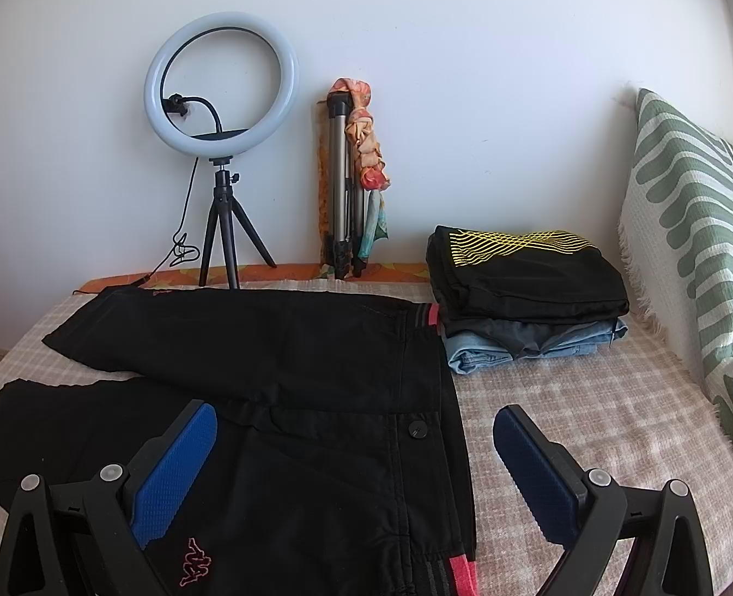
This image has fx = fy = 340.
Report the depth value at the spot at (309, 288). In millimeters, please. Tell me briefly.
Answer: I'd estimate 525 mm.
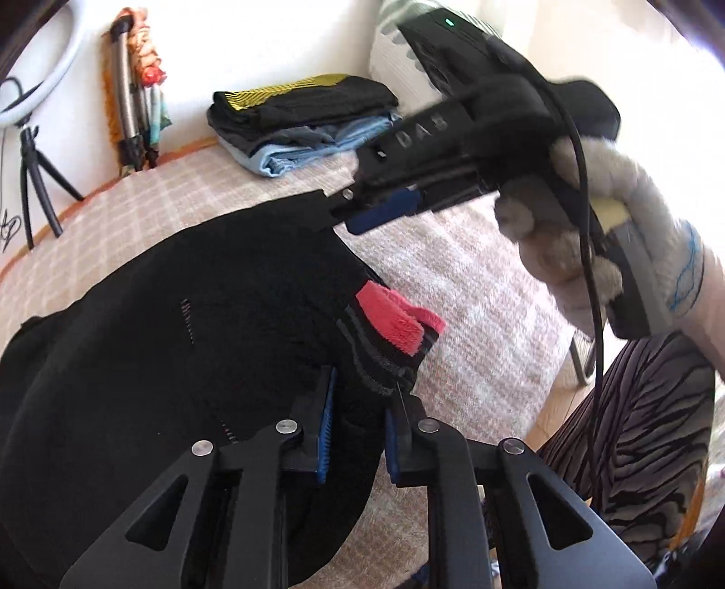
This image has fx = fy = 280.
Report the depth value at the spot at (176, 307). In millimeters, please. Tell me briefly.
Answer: I'd estimate 140 mm.
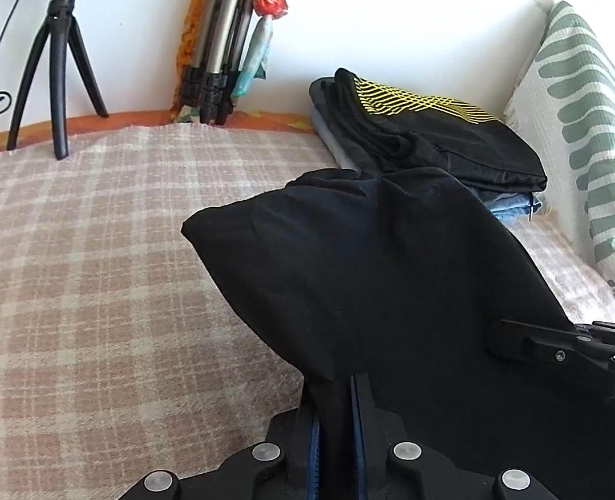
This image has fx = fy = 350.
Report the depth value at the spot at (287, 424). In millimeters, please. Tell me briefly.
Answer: I'd estimate 88 mm.
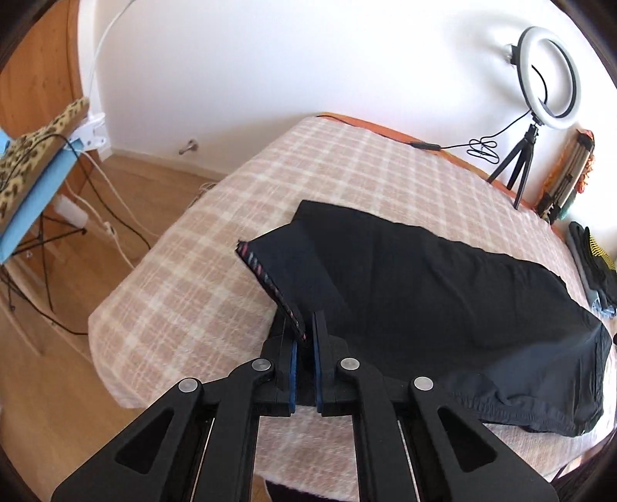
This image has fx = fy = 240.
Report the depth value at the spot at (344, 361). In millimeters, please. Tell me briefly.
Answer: I'd estimate 79 mm.
